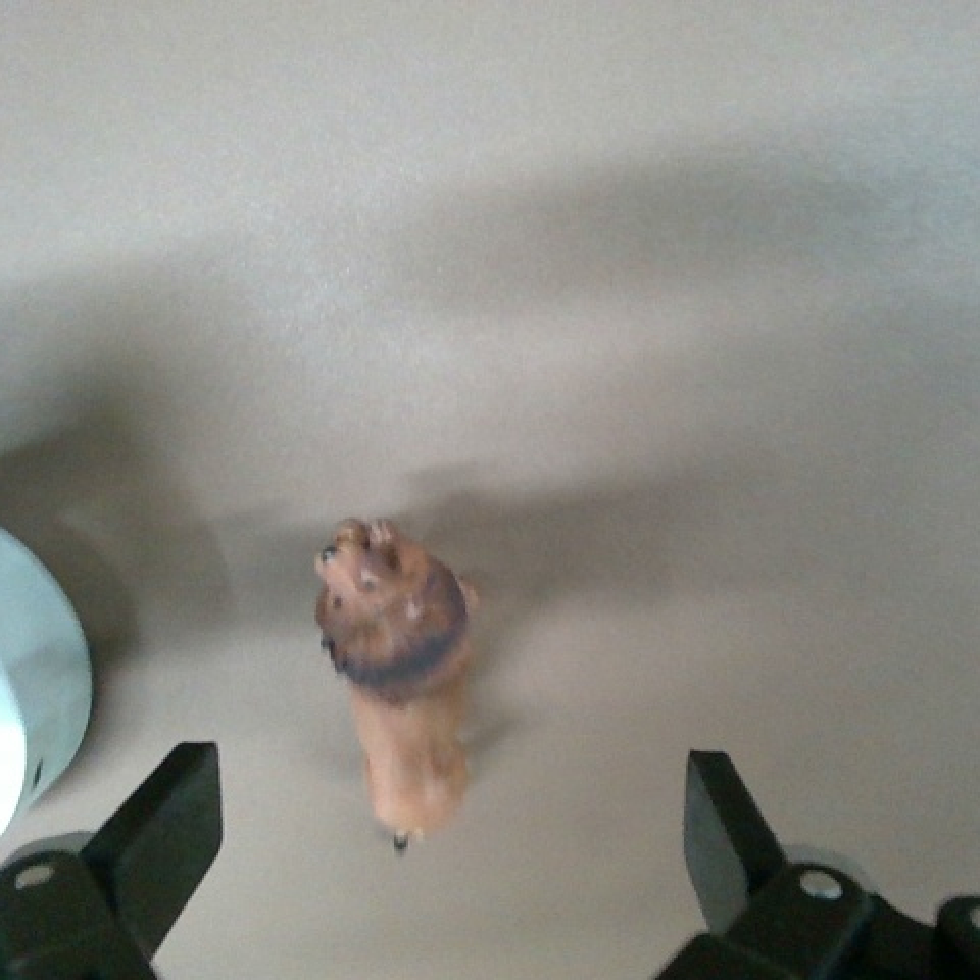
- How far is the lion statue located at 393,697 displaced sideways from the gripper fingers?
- Close to 0.015 m to the left.
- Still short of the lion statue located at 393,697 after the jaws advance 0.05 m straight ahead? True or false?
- false
